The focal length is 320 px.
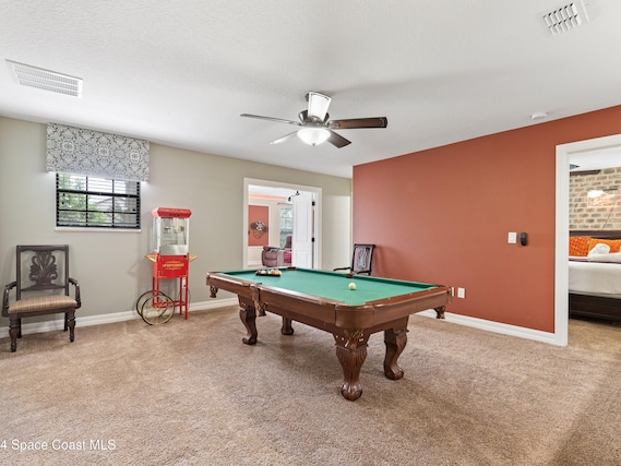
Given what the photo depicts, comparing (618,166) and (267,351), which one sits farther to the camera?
(618,166)

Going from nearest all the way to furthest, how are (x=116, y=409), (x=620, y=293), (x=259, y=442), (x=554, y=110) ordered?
(x=259, y=442) → (x=116, y=409) → (x=554, y=110) → (x=620, y=293)

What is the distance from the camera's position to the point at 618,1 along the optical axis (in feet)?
5.52

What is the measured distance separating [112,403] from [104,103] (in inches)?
105

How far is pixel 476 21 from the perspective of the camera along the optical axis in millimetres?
1864

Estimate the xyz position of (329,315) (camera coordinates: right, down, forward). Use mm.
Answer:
(114, 508, 1947)

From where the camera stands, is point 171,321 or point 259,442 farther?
point 171,321

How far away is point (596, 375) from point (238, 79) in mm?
3800

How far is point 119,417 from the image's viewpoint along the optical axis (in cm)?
199

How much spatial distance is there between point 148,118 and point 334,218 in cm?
413

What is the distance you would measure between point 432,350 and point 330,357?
1.05 meters

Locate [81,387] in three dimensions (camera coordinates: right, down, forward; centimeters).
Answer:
(-168, 114, 237)

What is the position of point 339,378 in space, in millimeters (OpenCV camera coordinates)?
(234, 1149, 2515)

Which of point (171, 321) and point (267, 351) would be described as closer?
point (267, 351)

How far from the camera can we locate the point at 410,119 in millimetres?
3451

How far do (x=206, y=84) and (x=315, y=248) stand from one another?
416 cm

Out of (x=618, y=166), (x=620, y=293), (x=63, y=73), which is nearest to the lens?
(x=63, y=73)

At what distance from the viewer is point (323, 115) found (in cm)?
275

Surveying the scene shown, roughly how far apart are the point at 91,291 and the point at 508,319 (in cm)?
508

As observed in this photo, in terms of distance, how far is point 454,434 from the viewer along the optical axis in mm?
1797

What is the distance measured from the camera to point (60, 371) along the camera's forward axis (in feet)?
8.67

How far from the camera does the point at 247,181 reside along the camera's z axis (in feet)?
17.6

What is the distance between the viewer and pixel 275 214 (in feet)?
36.4
